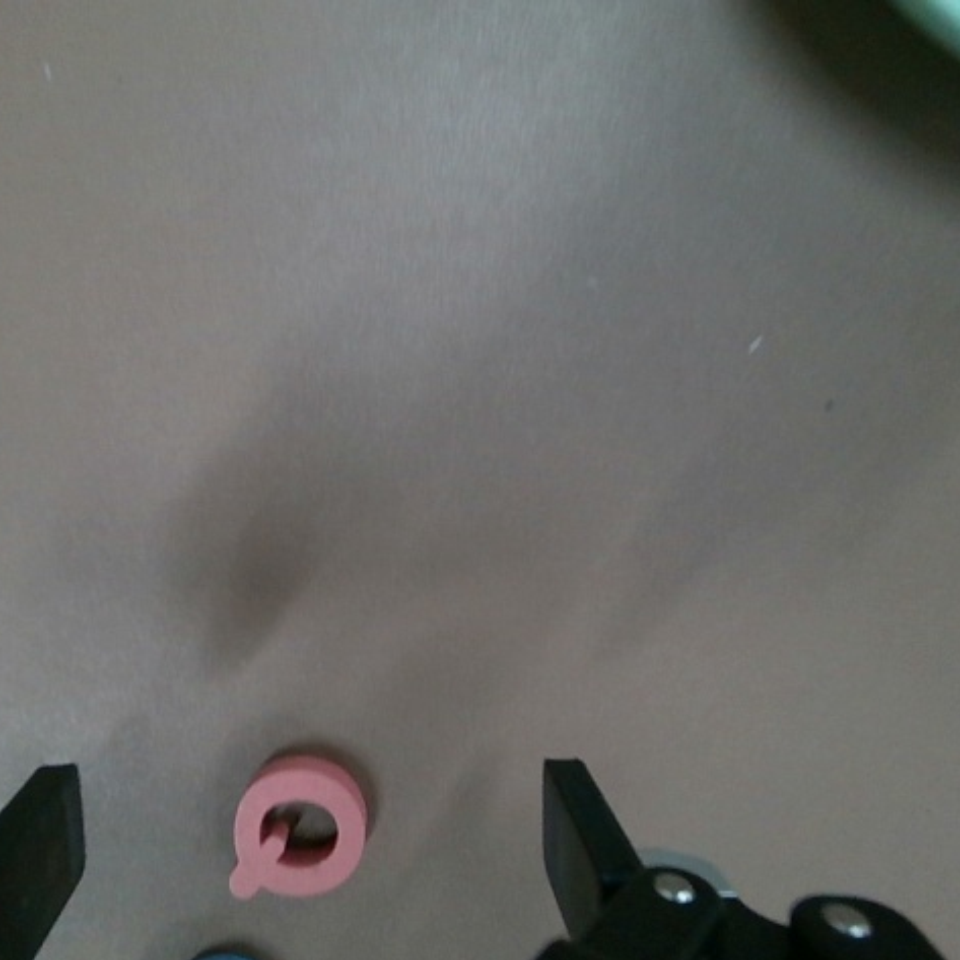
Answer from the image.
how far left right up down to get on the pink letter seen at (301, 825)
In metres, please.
left: 0.005; down: 0.028
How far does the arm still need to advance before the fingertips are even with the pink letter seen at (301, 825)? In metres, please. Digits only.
0.030
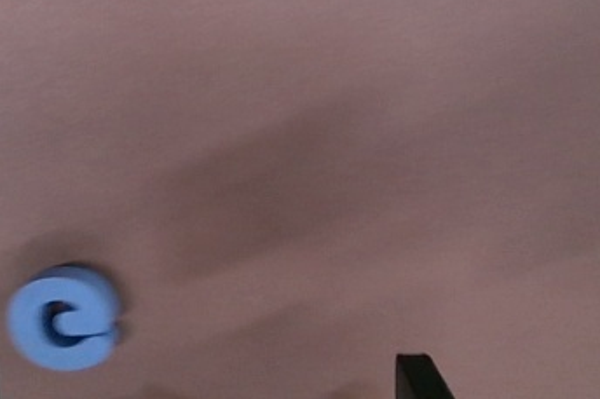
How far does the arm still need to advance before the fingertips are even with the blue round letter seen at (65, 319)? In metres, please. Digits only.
0.036
